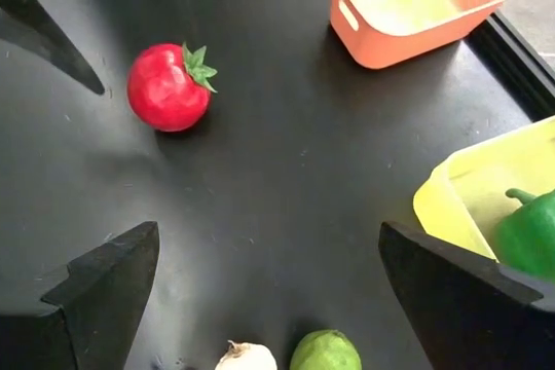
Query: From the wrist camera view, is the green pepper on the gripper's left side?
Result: no
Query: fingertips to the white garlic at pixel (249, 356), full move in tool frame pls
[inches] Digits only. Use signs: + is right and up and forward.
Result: (-0.3, -4.9, +2.6)
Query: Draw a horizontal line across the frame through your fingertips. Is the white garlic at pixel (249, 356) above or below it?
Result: below
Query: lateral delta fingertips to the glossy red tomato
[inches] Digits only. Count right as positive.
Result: -2.7
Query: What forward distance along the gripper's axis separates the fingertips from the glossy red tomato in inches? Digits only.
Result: 6.4
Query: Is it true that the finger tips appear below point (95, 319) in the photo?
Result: no
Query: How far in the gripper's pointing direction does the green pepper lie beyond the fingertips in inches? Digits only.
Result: 4.1
